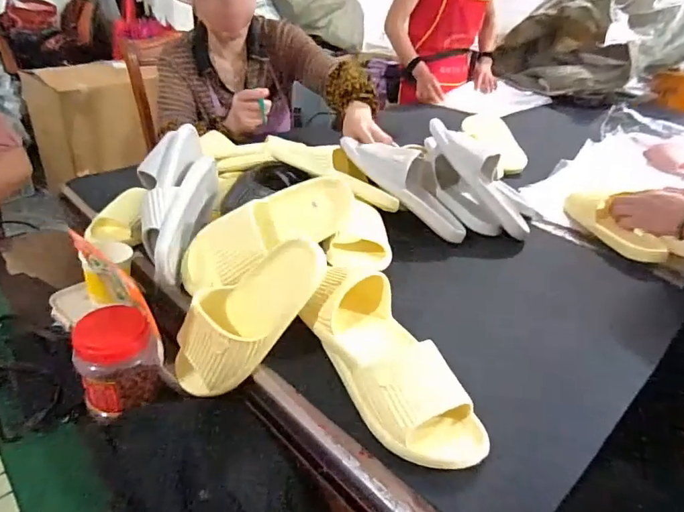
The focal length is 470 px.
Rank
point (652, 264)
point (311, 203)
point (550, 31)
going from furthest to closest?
point (550, 31)
point (652, 264)
point (311, 203)

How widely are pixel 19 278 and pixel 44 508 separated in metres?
0.459

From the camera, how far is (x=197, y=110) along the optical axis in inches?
47.84

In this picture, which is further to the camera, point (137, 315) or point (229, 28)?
point (229, 28)

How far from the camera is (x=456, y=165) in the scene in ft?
2.872

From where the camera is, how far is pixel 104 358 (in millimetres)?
554

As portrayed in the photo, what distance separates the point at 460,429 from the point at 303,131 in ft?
5.409

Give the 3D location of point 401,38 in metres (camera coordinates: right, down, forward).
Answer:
(0.201, -0.743, 1.630)

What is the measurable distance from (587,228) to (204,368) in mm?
747

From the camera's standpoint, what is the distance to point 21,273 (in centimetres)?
82.0

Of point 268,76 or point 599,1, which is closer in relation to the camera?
point 268,76

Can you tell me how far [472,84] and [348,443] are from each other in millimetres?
1634

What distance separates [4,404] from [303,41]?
104.7 centimetres

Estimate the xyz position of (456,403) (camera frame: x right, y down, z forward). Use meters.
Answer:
(0.116, 0.152, 0.494)

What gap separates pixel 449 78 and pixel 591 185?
774 mm

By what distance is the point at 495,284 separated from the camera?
2.788ft

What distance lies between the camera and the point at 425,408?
0.483 m

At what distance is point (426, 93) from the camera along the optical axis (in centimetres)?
161.5

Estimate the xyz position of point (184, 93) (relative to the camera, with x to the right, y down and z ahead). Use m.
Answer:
(-0.408, -0.420, 1.199)

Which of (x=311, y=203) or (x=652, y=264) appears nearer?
(x=311, y=203)

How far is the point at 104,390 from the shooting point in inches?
22.05

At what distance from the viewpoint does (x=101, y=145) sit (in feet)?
7.208

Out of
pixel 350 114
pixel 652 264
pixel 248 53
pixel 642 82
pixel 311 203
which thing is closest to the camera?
pixel 311 203
